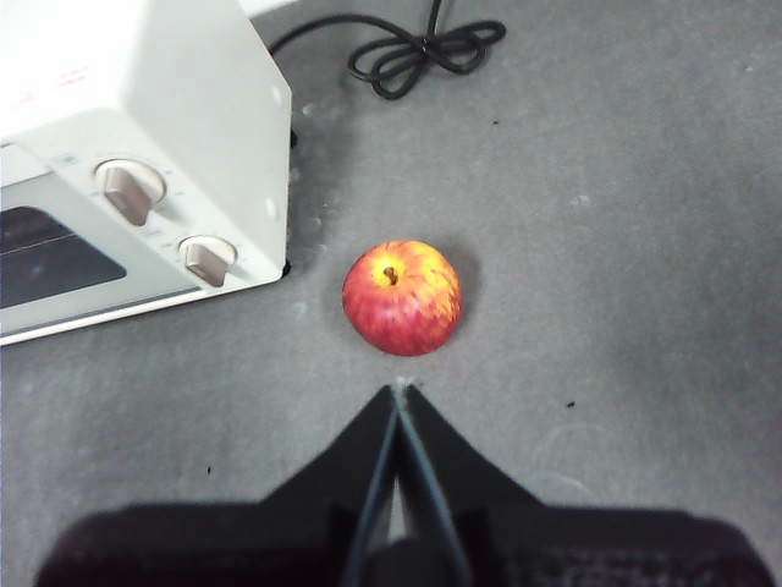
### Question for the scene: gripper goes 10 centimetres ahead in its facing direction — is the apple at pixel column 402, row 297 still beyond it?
yep

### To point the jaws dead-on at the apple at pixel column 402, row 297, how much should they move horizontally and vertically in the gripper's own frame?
0.2 centimetres right and 5.2 centimetres down

